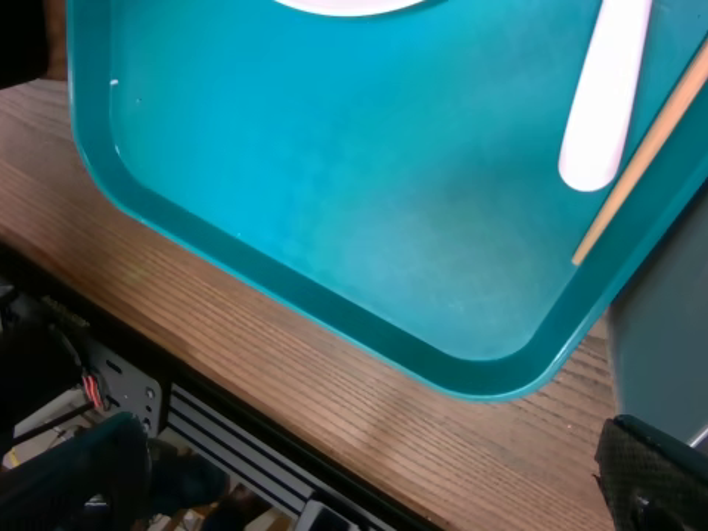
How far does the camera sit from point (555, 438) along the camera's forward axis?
25.3 cm

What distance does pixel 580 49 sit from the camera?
17.2 cm

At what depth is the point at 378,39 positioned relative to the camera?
204mm

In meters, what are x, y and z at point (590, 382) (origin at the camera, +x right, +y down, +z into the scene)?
(0.117, 0.058, 0.232)

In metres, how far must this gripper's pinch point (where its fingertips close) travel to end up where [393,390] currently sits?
0.200

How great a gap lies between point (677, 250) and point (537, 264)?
0.189 feet

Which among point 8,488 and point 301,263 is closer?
point 8,488

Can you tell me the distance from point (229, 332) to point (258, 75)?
0.174m

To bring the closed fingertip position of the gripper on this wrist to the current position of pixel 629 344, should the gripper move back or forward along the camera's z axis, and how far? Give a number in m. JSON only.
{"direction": "forward", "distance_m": 0.080}

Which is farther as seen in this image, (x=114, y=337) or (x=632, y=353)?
(x=114, y=337)

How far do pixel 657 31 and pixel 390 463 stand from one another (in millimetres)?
277

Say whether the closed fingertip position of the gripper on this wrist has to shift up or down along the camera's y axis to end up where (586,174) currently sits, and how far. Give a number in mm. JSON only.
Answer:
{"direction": "up", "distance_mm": 70}

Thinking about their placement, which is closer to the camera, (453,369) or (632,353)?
(632,353)

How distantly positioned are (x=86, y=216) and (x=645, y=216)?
34.8 centimetres

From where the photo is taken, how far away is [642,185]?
0.179 metres

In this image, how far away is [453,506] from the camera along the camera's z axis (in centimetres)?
30.8

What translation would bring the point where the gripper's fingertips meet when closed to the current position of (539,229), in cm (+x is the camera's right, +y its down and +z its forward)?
(7.8, -5.0, 11.2)

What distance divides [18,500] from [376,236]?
0.641ft

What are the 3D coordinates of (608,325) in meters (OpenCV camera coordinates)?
(0.111, 0.026, 0.204)

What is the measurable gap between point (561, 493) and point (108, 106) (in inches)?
13.64

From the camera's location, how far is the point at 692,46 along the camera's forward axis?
158 millimetres

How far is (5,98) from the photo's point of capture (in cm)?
33.3

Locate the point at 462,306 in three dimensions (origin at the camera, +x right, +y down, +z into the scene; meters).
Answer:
(0.055, 0.021, 0.240)

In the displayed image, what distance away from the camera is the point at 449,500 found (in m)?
0.308

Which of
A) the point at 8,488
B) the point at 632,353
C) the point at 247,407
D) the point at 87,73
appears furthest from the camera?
the point at 247,407

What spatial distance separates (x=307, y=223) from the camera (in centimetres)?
26.1

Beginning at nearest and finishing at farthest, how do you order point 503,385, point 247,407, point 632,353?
point 632,353, point 503,385, point 247,407
